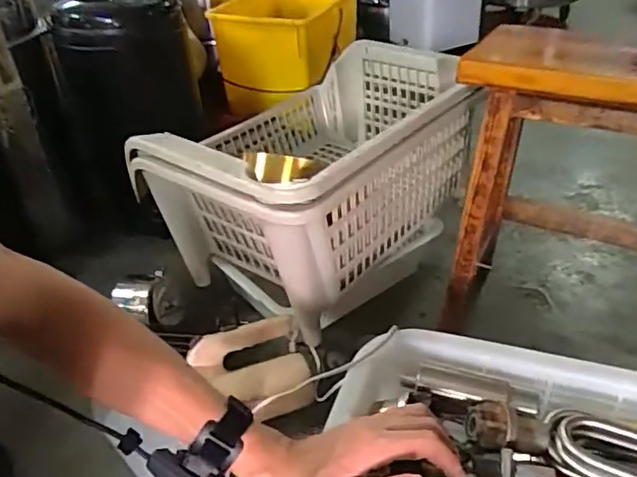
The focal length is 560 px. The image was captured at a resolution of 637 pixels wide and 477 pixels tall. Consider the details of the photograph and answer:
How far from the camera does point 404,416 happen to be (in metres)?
0.472

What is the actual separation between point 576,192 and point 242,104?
81.8cm

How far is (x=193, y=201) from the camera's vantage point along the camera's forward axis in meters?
0.815

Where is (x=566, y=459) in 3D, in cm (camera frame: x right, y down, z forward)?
(23.2, 20.7, 51.7)

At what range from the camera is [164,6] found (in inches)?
38.03

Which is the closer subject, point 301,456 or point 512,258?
point 301,456

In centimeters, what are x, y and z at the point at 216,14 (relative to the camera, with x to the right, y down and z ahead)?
(-22.8, -50.3, 127.5)

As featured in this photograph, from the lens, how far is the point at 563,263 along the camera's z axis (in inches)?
39.49

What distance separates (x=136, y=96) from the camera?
0.980 meters

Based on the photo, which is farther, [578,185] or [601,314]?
[578,185]

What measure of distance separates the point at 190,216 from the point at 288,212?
0.850 feet

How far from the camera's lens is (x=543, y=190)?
48.43 inches

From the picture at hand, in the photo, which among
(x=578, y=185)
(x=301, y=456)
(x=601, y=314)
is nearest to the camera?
(x=301, y=456)

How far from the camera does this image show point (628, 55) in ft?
2.122

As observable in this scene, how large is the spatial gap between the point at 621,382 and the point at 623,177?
2.765 feet

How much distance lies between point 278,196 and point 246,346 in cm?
23.1

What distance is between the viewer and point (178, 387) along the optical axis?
458mm

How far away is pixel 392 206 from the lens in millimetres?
843

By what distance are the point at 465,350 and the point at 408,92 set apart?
0.581m

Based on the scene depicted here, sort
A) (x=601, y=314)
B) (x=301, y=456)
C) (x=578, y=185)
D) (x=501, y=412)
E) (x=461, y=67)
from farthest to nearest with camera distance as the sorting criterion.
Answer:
(x=578, y=185), (x=601, y=314), (x=461, y=67), (x=501, y=412), (x=301, y=456)

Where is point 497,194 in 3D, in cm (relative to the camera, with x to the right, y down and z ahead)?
(28.0, -7.0, 87.2)

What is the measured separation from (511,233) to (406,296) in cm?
30.1

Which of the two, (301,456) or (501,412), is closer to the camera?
(301,456)
